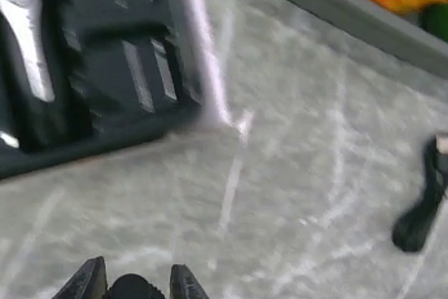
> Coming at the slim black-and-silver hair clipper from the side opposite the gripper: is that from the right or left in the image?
left
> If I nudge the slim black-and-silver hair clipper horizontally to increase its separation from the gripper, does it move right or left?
left
